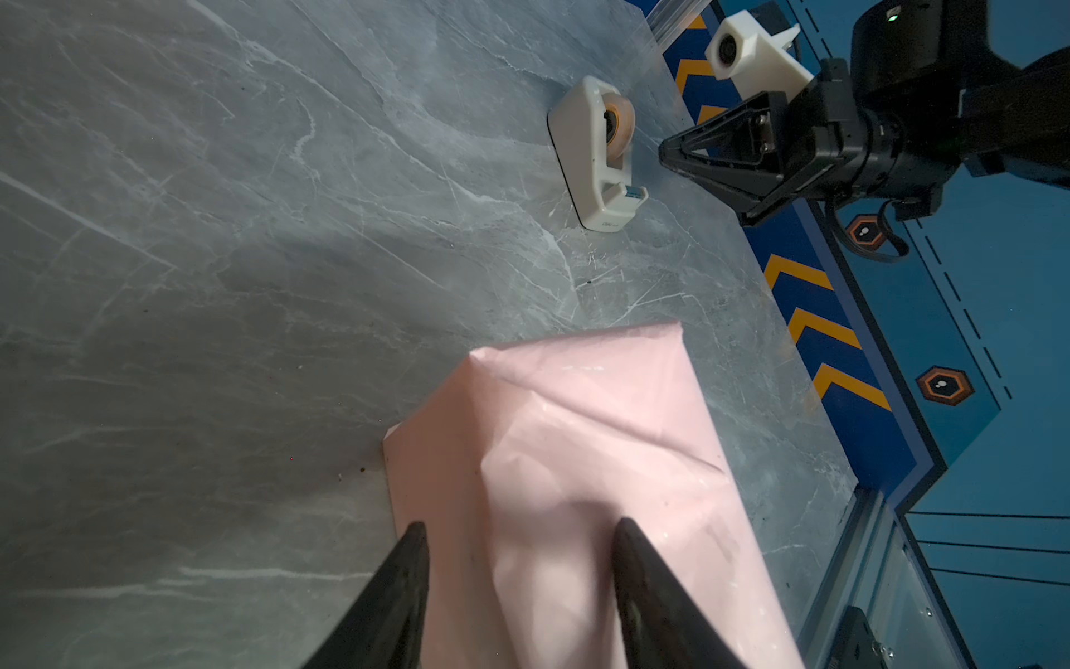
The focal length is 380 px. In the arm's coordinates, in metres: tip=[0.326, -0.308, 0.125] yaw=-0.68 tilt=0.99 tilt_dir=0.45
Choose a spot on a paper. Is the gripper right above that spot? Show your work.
Paper: pixel (562, 435)
Where the gripper would land: (518, 545)
Offset right in the picture: about 0.002 m
Offset up in the picture: about 0.023 m
Picture right, in the arm's axes = (cos(yaw), sin(yaw)) = (cos(-0.68), sin(-0.68)) = (0.778, -0.629)
Picture up, in the arm's axes = (-sin(yaw), cos(yaw)) = (0.629, 0.778)
Move = offset right * picture right + offset up * picture up = 0.002 * (0.778, -0.629) + 0.023 * (0.629, 0.778) = (0.016, 0.017) m
New position = tip + move = (0.326, -0.308) + (0.016, 0.017) = (0.342, -0.291) m
Distance to move = sqrt(0.016^2 + 0.017^2) = 0.023 m
Lined up (within 0.02 m)? 0.023 >= 0.02, so no
